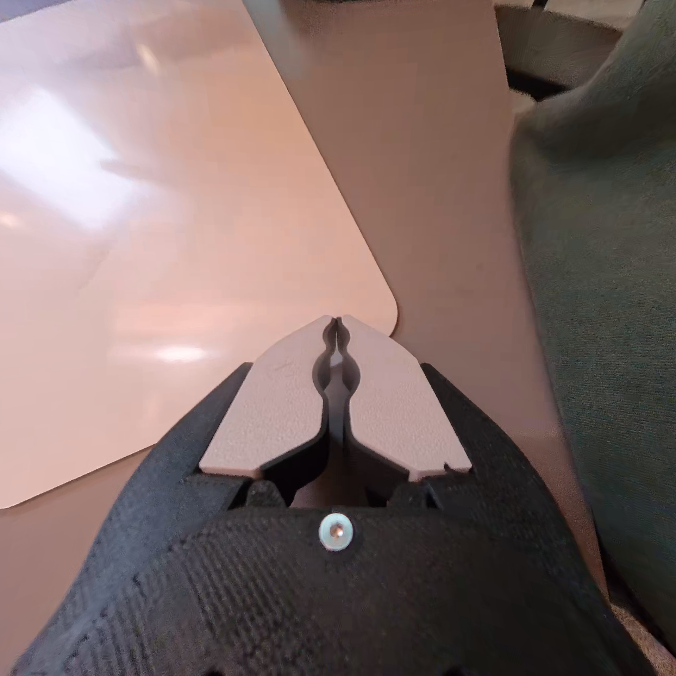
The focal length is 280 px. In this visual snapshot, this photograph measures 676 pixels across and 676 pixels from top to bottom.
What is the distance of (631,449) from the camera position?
0.12 meters

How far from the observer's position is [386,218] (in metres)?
0.17

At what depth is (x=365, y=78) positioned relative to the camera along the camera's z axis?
19.2 centimetres

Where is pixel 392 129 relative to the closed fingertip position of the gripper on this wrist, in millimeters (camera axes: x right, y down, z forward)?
(36, -126, 39)

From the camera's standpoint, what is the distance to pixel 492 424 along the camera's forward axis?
7.5 centimetres

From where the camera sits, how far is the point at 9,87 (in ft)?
0.63

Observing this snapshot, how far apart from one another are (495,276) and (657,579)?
14.5 centimetres

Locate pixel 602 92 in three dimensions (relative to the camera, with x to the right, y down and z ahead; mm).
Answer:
(120, -111, 129)

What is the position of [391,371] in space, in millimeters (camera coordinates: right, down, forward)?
(18, 11, 93)

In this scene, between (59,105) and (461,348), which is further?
(59,105)

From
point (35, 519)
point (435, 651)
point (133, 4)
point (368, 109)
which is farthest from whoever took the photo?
point (133, 4)

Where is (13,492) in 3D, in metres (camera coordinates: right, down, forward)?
(-0.157, 0.075, 0.137)

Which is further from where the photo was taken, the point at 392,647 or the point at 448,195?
the point at 448,195

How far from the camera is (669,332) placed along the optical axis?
102 millimetres

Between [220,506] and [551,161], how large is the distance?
21.6 centimetres

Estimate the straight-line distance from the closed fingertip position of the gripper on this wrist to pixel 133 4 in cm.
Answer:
28.7

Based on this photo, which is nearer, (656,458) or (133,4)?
(656,458)

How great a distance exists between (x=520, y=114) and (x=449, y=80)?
5.2 cm

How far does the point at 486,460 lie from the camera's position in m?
0.07

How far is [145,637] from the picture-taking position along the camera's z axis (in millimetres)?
39

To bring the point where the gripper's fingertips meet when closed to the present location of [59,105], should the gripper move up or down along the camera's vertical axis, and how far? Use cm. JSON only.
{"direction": "up", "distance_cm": 14.6}

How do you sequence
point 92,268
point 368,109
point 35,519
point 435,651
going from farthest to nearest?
point 368,109 → point 92,268 → point 35,519 → point 435,651

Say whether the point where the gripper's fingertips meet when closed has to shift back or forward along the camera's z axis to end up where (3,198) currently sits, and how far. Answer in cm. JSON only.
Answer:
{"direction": "forward", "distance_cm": 2.9}

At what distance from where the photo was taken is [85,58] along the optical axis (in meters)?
0.20

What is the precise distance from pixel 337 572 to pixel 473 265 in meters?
0.16

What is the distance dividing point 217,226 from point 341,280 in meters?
0.08

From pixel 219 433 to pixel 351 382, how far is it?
4.8 cm
